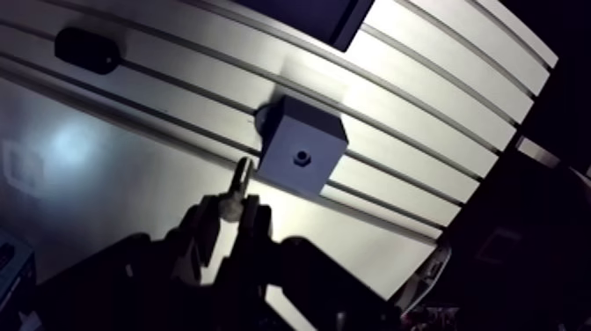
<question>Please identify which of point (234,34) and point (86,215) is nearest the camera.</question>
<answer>Point (234,34), it seems.</answer>
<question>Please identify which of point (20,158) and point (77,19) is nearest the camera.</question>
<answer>Point (77,19), it seems.</answer>
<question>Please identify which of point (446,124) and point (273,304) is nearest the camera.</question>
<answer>Point (446,124), it seems.</answer>
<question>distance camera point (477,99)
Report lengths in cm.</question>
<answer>Roughly 39.4 cm.</answer>
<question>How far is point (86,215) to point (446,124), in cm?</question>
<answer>Around 55.8 cm.</answer>
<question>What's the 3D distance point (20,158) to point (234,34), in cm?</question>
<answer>Best guess: 40.5 cm.</answer>
